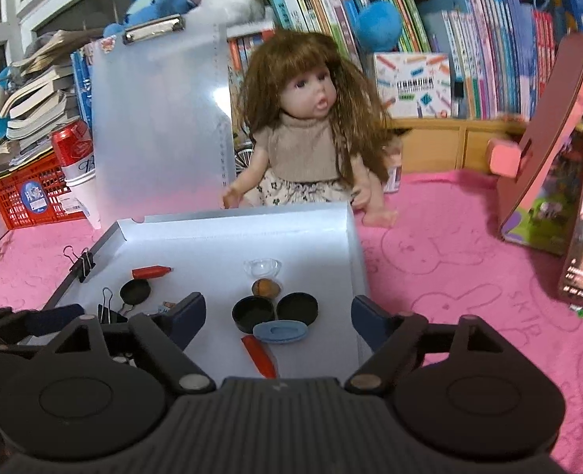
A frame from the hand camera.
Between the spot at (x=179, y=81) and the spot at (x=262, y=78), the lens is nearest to the spot at (x=262, y=78).
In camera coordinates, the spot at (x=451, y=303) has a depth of 22.1 centimeters.
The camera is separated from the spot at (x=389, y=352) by 6.9 centimeters.
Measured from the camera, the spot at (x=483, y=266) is 24.7 centimeters away.
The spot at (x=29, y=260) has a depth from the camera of 35.2 centimeters.
